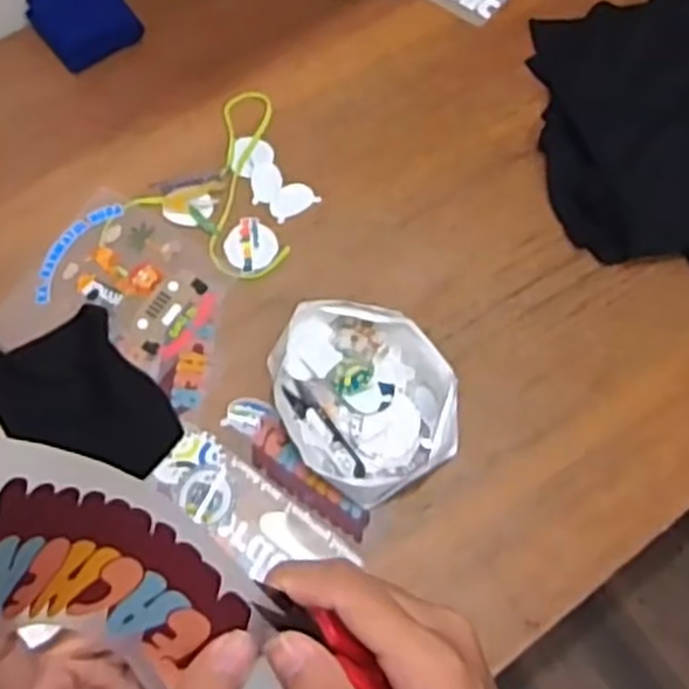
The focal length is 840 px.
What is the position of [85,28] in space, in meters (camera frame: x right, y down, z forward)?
(-0.317, -0.388, 0.988)

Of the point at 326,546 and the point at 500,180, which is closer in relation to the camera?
the point at 326,546

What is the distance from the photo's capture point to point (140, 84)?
0.994 m

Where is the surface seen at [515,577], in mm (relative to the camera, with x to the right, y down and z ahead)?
(159, 217, 839)

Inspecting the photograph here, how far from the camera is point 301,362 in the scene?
0.871 m

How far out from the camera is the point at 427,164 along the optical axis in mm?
983

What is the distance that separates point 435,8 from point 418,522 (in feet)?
2.146

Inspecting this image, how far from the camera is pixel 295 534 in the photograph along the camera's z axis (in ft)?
2.727

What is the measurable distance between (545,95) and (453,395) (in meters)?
0.427

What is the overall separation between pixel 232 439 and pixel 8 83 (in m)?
0.528

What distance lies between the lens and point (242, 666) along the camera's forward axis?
317 millimetres

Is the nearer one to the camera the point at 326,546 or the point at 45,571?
the point at 45,571

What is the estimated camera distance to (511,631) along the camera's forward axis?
0.827 metres

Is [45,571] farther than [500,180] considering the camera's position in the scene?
No

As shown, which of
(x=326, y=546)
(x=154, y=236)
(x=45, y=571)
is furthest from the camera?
(x=154, y=236)

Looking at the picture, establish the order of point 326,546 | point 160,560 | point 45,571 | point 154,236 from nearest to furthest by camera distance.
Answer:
1. point 45,571
2. point 160,560
3. point 326,546
4. point 154,236

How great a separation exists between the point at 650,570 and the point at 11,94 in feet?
4.452

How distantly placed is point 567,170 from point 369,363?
12.82 inches

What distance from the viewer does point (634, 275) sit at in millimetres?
963

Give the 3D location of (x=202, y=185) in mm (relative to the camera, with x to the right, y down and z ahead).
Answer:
(-163, -184, 955)

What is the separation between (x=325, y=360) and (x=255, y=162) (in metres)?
0.264

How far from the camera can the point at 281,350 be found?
87.0 centimetres

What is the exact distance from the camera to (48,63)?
1000 millimetres
